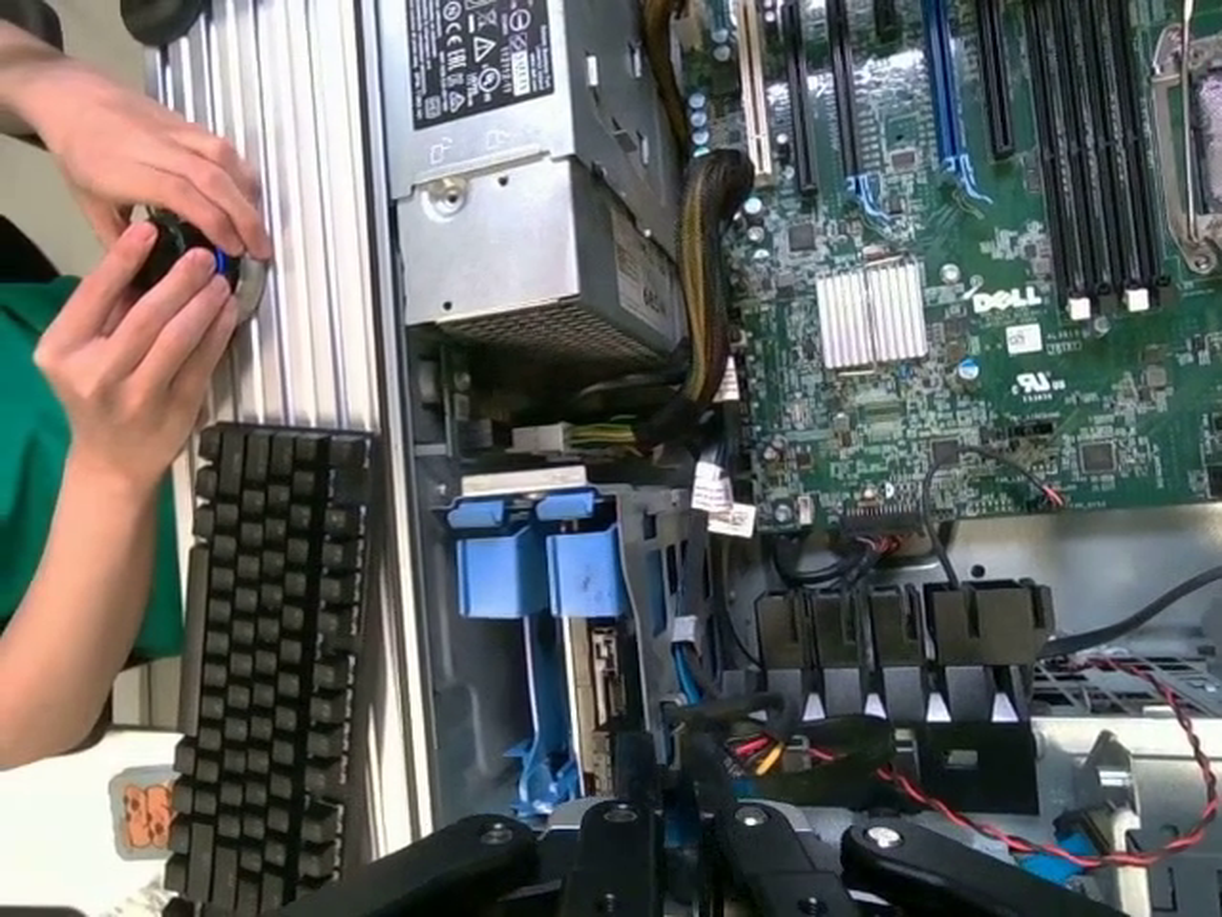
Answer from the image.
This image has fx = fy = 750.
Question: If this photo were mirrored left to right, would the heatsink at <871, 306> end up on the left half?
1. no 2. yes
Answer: 2

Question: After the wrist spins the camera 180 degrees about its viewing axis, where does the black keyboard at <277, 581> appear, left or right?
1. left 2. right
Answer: 2

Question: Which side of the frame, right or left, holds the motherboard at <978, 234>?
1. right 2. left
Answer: 1

